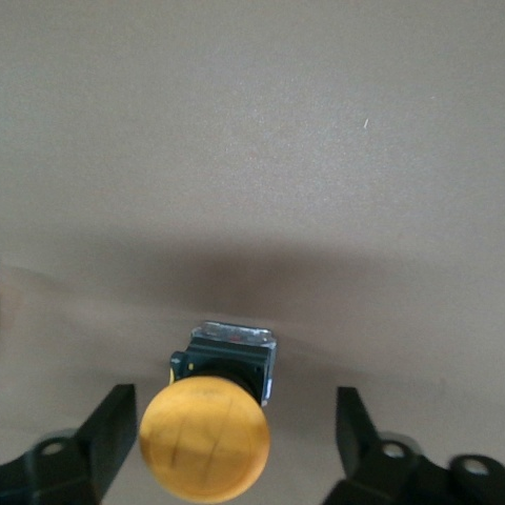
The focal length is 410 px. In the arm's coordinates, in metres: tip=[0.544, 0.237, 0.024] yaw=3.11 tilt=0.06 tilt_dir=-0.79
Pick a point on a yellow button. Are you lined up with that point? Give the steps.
Yellow button: pixel (204, 440)
Going straight down, the gripper lands at: (239, 402)
Error right in the image ≈ -0.005 m
Error up in the image ≈ 0.009 m, after correcting for the viewing angle (in raw pixels, the point is below the landing spot)
Image right, in the arm's axes = (cos(yaw), sin(yaw)) = (cos(3.11), sin(3.11)) = (-1.000, 0.032)
Image up, in the arm's axes = (-sin(yaw), cos(yaw)) = (-0.032, -1.000)
Move = error right · image right + error up · image up = -0.005 · (-1.000, 0.032) + 0.009 · (-0.032, -1.000) = (0.005, -0.009) m
Target = tip + move = (0.544, 0.237) + (0.005, -0.009) = (0.549, 0.228) m
Length of the move = √(0.005² + (-0.009)²) = 0.010 m
Lined up (within 0.02 m)? 0.010 < 0.02, so yes
